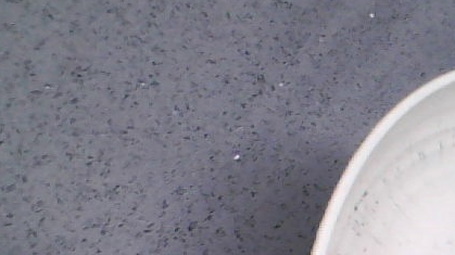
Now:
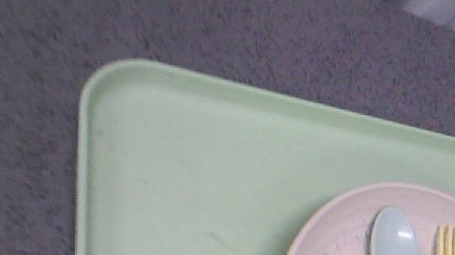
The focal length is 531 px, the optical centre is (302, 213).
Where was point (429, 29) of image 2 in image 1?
out of view
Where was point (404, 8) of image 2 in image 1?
out of view
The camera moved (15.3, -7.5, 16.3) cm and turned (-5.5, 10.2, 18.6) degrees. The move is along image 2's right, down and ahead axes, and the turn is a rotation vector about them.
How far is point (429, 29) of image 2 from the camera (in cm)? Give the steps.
In image 1: out of view, so can't triangulate
Depth by eye ~ 44.0 cm
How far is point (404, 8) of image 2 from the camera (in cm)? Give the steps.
In image 1: out of view, so can't triangulate
Depth by eye ~ 44.4 cm
